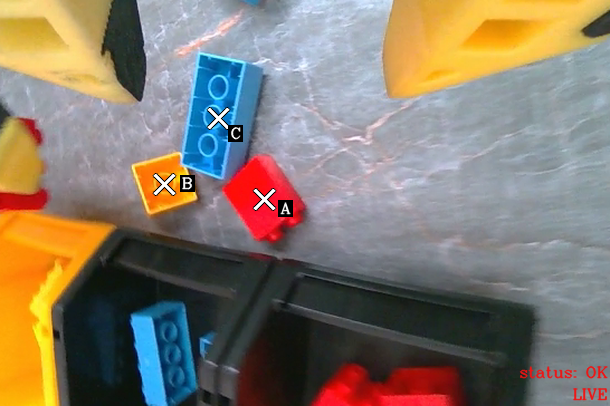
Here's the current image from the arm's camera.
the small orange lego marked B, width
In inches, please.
about 1.3 inches
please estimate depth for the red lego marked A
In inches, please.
about 9.6 inches
